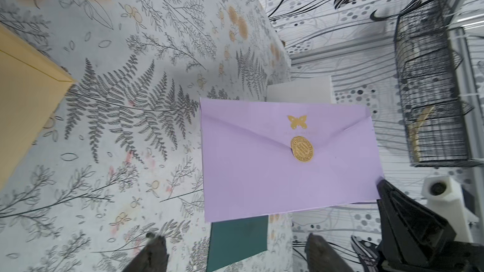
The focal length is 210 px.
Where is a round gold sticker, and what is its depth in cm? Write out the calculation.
Location: (303, 151)
Edges: (298, 136), (306, 161)
Apparent size = √((306 - 298)² + (161 - 136)²) = 26 px
Real size ≈ 2.8 cm
Depth = focal length × real size / apparent size = 210 × 2.8 / 26 = 22.6 cm
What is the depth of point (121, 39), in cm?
20.1
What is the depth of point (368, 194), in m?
0.241
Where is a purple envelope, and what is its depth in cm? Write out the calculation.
Location: (257, 181)
Edges: (289, 103), (294, 210)
Apparent size = √((294 - 289)² + (210 - 103)²) = 107 px
Real size ≈ 10.9 cm
Depth = focal length × real size / apparent size = 210 × 10.9 / 107 = 21.4 cm
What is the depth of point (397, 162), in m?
0.616
